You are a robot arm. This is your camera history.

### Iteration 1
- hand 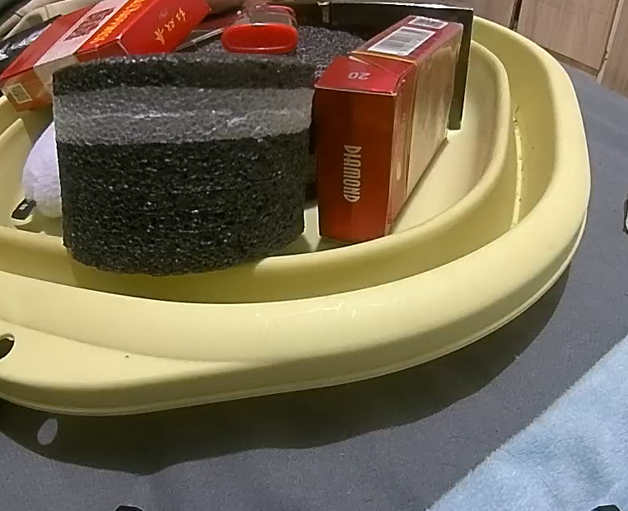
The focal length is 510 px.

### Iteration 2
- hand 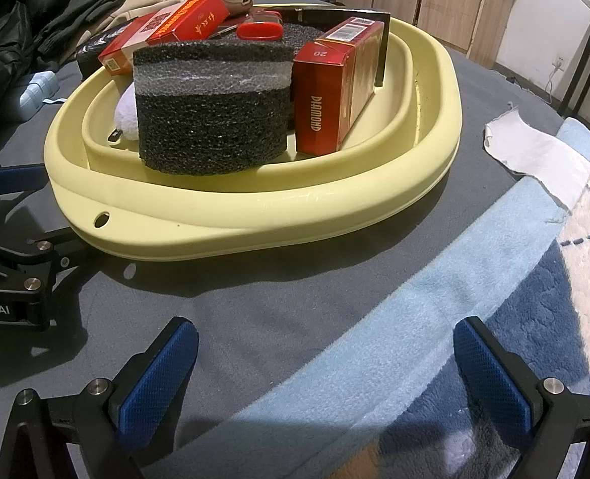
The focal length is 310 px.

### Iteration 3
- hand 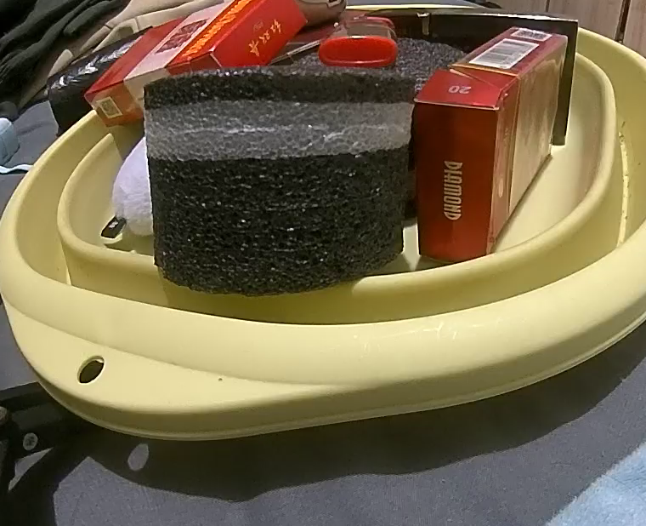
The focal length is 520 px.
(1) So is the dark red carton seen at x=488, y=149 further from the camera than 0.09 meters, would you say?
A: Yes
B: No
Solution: A
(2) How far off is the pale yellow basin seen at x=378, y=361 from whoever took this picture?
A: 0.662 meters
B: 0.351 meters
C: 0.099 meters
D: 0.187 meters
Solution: C
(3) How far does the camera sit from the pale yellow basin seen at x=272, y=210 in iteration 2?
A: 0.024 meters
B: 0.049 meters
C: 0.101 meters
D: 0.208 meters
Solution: C
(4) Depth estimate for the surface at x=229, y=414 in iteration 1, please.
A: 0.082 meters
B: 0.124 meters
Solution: B
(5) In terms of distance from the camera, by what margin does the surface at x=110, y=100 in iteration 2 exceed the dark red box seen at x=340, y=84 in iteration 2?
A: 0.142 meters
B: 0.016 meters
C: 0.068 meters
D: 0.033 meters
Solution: C
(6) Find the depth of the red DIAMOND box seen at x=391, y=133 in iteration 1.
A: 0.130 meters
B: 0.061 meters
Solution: A
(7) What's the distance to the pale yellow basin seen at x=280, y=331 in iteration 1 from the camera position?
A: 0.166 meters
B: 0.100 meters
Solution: B
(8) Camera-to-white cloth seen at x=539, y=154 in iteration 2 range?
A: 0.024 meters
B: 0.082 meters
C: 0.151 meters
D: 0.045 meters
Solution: C
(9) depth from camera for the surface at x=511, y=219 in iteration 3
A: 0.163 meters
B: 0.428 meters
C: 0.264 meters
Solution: A
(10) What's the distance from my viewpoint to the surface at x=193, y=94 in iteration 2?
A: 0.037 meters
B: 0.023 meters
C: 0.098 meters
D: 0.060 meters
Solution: C
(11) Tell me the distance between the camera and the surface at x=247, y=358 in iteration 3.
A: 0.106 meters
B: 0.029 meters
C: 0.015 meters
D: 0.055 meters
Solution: A
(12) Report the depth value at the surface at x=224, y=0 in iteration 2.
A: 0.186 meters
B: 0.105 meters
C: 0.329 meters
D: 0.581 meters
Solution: A
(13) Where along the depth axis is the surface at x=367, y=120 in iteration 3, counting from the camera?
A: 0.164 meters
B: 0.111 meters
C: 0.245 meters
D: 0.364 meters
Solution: B
